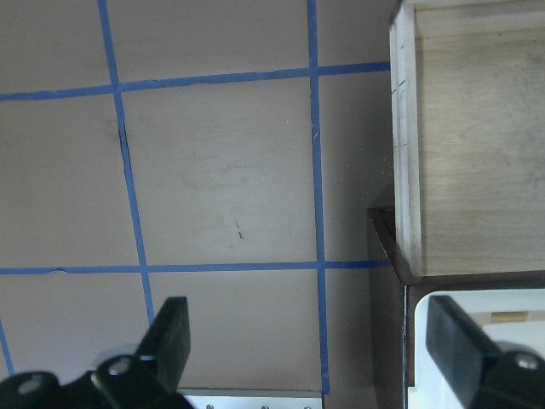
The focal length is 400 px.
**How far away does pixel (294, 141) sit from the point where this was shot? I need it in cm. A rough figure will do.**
roughly 48 cm

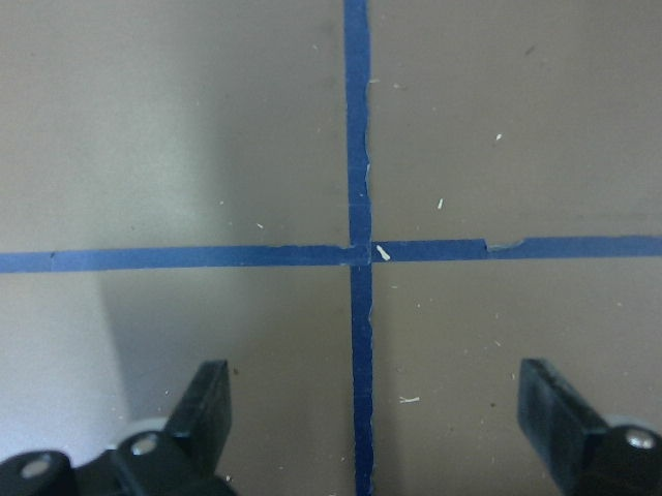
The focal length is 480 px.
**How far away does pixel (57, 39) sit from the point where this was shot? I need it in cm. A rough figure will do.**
roughly 19 cm

